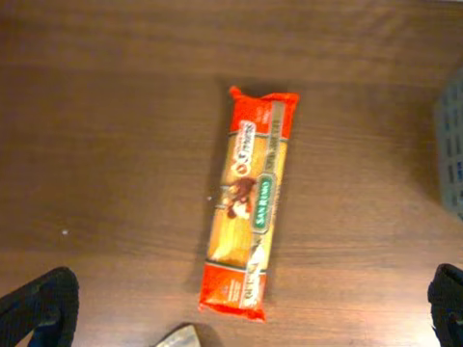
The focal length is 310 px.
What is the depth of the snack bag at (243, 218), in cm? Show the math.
Real span ≈ 29.4 cm
Edge pixels: (229, 313), (263, 97)
Span in the image = √((263 - 229)² + (313 - 97)²) = 219 px
Distance = focal length · real span / span in the image = 310 · 29.4 / 219 = 41.6 cm
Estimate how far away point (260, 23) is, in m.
0.487
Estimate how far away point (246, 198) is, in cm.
42.4
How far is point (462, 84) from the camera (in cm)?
38.7
